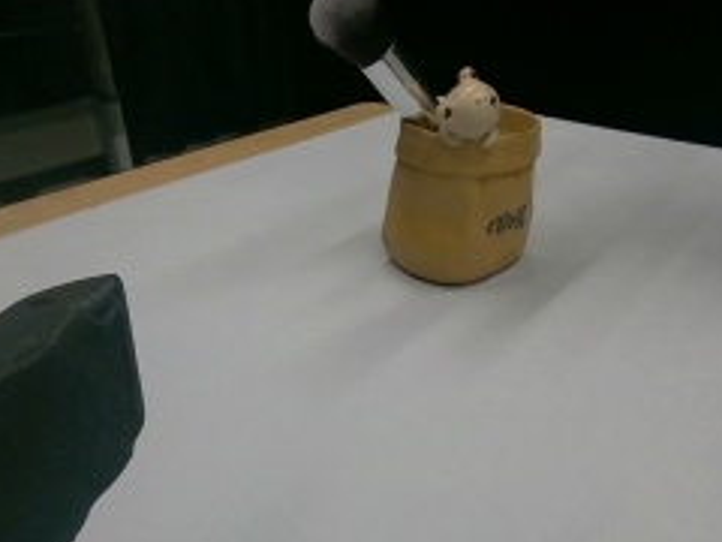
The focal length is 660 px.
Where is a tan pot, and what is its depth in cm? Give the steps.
Location: (461, 188)
Endpoints: (391, 184), (531, 201)
Size in the image = sqrt((531 - 391)**2 + (201 - 184)**2) = 141 px
Physical size ~ 7.4 cm
Depth = focal length * physical size / size in the image = 660 * 7.4 / 141 = 34.6 cm
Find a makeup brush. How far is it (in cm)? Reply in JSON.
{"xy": [347, 13], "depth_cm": 29.1}
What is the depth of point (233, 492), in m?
0.224
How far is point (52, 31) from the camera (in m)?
1.726
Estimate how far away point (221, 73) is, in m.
2.110
